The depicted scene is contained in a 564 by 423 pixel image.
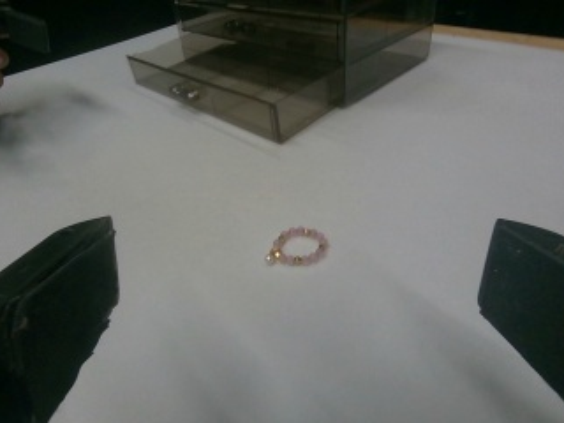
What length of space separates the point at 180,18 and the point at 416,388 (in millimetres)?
421

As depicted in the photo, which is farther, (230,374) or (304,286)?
(304,286)

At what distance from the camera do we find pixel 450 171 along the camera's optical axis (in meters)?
0.242

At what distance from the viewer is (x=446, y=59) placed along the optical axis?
0.381 meters

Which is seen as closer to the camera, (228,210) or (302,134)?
(228,210)

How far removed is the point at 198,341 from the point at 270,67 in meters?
0.264

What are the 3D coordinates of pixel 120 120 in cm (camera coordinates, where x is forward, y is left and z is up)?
(34.5, 14.9, 8.4)

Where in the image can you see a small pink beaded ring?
[298,247]

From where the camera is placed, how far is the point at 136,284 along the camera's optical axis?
0.192 metres

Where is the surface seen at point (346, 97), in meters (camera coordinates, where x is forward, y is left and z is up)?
(0.312, -0.051, 0.092)

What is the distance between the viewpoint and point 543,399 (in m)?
0.137

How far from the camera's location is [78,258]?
2.60 inches

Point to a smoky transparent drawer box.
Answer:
(300, 53)

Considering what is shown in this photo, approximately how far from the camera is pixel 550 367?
0.074 m

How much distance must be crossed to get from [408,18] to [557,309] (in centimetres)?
32.0

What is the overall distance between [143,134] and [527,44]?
1.249 feet

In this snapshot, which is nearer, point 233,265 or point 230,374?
point 230,374

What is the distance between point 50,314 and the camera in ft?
0.198

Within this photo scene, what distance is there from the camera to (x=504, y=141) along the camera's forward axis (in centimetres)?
26.2
